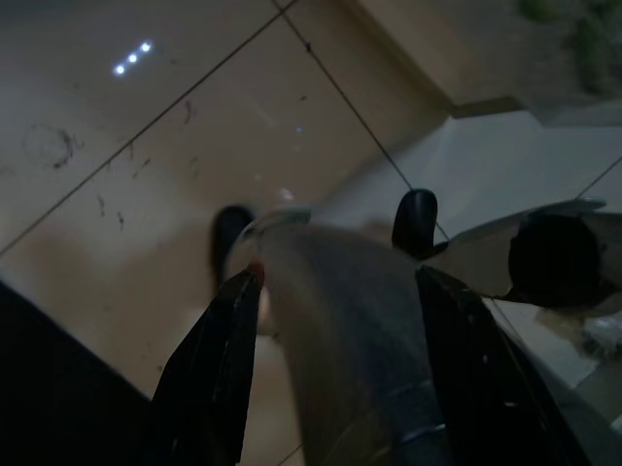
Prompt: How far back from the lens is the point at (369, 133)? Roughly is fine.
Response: 59 cm.

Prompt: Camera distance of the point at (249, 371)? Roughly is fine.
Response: 10 cm.

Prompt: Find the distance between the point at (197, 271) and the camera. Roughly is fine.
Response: 58 cm.

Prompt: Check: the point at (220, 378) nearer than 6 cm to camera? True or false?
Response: False.

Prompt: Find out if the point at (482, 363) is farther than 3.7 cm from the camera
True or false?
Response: True.

